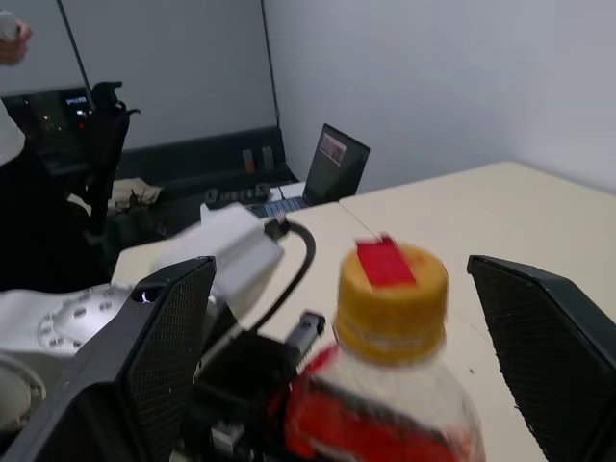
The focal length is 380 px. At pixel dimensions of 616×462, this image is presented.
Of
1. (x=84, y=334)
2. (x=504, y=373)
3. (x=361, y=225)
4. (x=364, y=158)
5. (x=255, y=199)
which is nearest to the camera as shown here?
(x=504, y=373)

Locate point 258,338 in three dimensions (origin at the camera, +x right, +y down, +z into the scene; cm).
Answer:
(-2.0, 4.8, 16.9)

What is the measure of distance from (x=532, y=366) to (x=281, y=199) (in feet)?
3.378

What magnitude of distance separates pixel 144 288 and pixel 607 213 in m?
0.681

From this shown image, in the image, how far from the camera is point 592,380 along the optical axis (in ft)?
0.198

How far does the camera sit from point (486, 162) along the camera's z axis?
0.854 m

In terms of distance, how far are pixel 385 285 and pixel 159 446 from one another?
0.057 metres

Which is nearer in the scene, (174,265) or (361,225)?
(174,265)

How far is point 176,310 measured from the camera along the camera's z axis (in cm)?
7.7

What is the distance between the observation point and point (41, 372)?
18.0 cm

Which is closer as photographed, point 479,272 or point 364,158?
point 479,272

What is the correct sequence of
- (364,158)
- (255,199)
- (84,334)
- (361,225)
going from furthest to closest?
(255,199), (364,158), (361,225), (84,334)

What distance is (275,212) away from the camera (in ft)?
3.337

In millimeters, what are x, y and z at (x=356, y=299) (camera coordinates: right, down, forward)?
(13, 17, 92)

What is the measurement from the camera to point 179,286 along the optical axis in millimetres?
79

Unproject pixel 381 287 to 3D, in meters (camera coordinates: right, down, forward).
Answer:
(0.019, 0.013, 0.090)

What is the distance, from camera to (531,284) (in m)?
0.076

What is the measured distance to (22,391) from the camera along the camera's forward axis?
0.181 meters

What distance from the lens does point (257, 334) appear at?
17.1 cm

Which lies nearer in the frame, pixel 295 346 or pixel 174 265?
pixel 174 265

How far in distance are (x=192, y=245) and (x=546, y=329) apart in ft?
0.338

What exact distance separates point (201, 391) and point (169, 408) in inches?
3.17

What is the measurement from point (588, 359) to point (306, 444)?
9.6 cm
